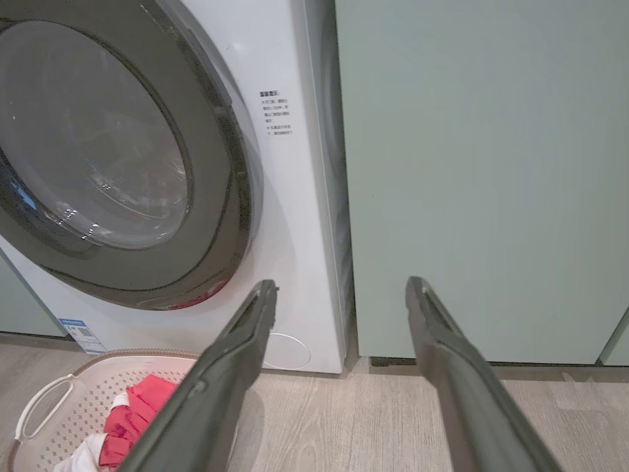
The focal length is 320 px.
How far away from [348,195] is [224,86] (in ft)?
0.61

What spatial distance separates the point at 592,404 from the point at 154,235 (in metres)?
0.81

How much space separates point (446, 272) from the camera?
44.7 centimetres

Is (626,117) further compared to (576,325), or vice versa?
(576,325)

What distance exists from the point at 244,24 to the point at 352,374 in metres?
0.61

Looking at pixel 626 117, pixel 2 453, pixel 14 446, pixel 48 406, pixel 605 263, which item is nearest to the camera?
pixel 626 117

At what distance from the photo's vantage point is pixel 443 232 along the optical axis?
0.41 m

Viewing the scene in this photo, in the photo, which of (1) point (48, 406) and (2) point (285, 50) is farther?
(1) point (48, 406)

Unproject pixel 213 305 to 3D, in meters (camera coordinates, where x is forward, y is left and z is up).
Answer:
(0.566, 0.173, -0.122)

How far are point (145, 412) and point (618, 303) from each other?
2.531ft

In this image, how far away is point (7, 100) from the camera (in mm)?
439

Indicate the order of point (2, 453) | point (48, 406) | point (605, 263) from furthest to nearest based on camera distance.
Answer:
point (2, 453)
point (48, 406)
point (605, 263)

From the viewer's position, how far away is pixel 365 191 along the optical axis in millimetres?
398

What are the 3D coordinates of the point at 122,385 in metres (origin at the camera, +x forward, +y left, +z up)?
(0.598, 0.351, -0.274)

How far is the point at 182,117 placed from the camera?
357mm

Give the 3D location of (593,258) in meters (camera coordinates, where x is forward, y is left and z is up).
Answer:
(0.396, -0.374, -0.031)

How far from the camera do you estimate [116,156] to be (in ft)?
1.51

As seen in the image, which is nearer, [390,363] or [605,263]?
[605,263]

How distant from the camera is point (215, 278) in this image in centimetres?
45.9

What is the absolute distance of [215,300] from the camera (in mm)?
559

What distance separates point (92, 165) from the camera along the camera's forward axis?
0.48 meters

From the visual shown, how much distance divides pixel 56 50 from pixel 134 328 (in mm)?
484

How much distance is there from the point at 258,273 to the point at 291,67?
11.62 inches
